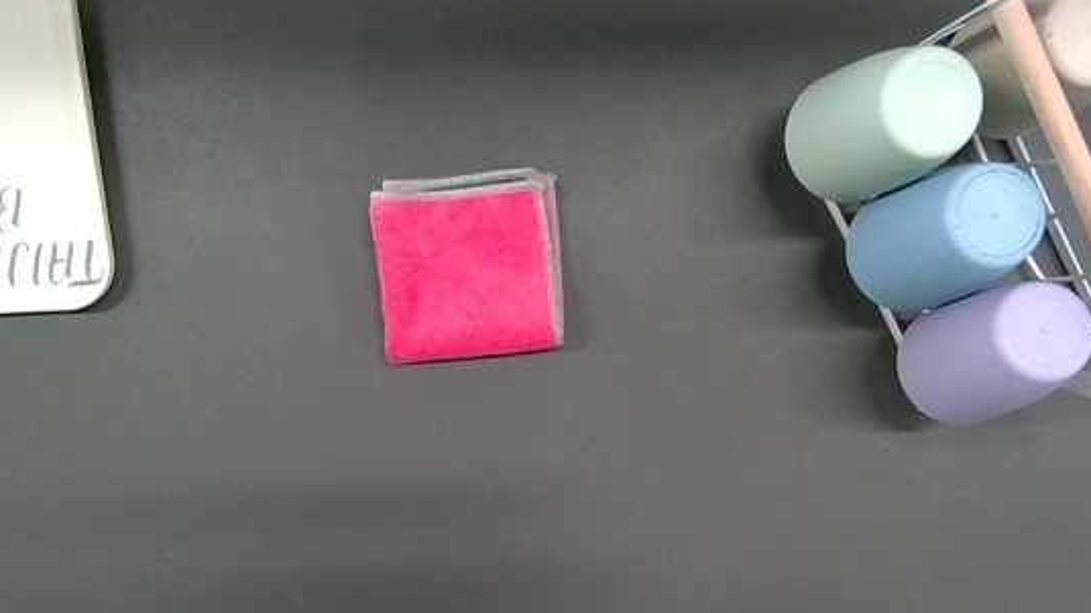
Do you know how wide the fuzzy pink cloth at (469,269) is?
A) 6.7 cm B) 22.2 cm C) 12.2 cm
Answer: C)
